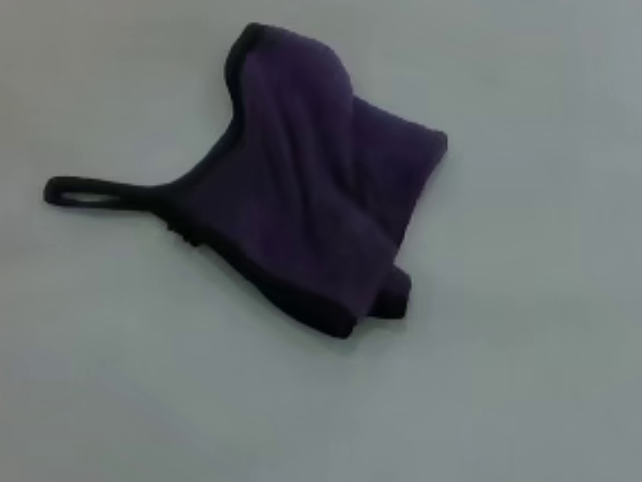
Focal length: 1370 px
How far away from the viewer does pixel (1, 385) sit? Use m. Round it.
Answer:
I'd estimate 0.53 m.
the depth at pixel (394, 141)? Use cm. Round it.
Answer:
Depth: 59 cm.
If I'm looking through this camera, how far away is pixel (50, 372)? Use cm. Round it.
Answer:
About 53 cm from the camera.
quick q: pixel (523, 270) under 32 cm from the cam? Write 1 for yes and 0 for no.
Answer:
0
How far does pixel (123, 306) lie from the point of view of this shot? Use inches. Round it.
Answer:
22 in.
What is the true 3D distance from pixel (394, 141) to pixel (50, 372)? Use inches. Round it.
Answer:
Roughly 7 in.
